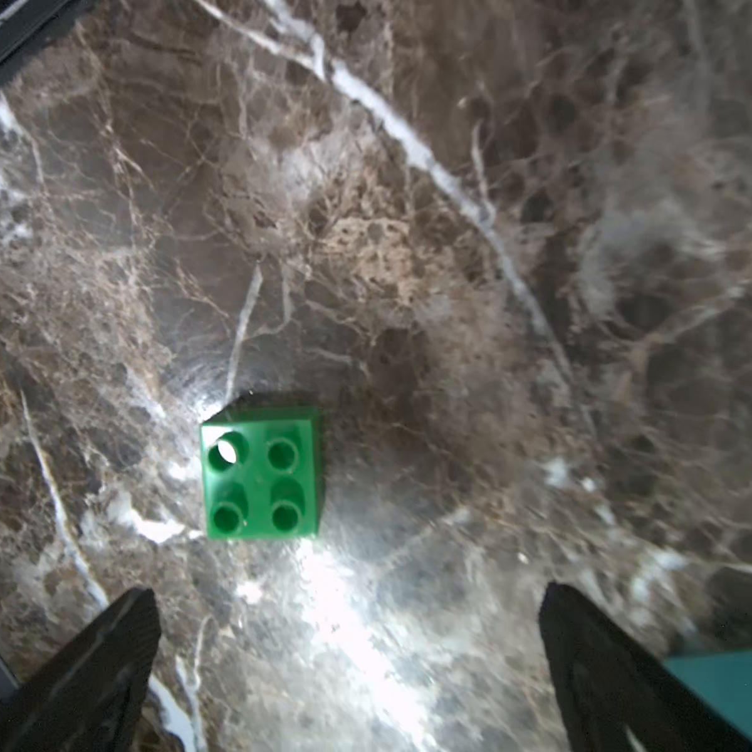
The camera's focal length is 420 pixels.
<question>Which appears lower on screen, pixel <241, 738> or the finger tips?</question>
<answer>Pixel <241, 738>.</answer>
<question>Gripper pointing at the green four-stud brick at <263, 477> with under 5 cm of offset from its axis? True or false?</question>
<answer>True.</answer>
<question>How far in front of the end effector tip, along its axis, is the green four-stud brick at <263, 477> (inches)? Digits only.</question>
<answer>1.1</answer>
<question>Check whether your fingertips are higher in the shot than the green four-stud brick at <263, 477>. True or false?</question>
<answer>False.</answer>
